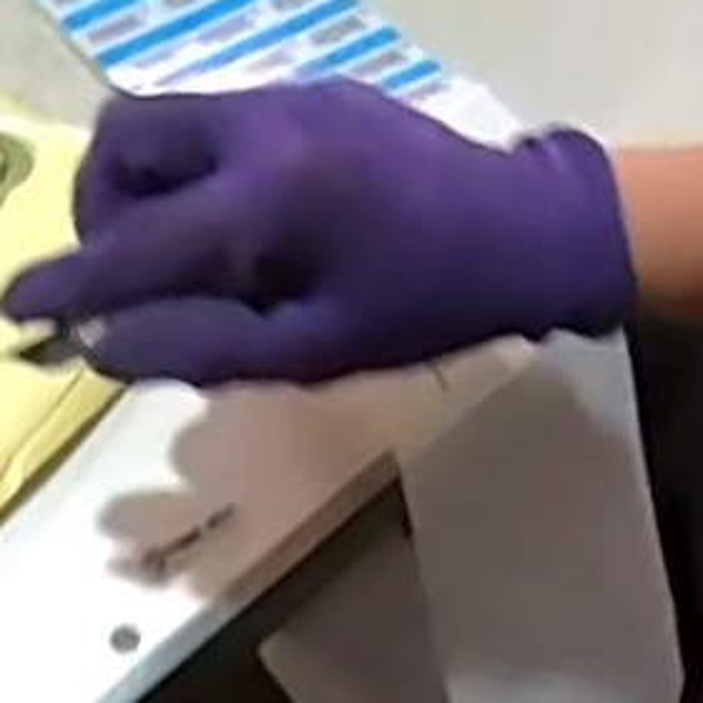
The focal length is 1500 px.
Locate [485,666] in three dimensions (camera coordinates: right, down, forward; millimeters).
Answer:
(48, 113, 539)

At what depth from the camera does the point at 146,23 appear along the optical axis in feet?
1.955

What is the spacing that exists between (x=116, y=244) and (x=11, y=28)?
0.239m

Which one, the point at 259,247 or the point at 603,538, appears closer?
the point at 259,247

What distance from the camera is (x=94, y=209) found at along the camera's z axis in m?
0.402

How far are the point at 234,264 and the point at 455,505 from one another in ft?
0.535

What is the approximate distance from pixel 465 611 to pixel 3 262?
20.3 centimetres

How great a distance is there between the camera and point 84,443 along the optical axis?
500 millimetres

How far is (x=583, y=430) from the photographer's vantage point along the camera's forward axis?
0.536 metres

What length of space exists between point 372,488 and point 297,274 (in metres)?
0.132

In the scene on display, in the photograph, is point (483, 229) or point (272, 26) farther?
point (272, 26)

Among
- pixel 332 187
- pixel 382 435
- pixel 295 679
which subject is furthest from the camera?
pixel 295 679

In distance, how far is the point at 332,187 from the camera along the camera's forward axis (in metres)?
0.379

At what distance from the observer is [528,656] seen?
549mm

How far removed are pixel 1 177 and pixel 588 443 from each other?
0.233 meters

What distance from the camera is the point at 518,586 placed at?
0.540m

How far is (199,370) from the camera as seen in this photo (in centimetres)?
39.7

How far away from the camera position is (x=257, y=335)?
15.56 inches

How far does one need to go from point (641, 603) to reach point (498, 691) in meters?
0.071

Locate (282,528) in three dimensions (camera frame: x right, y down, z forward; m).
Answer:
(-0.023, 0.058, 0.493)

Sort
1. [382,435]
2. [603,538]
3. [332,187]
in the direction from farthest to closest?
[603,538] → [382,435] → [332,187]

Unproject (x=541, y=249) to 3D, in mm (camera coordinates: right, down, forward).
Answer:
(50, -27, 394)
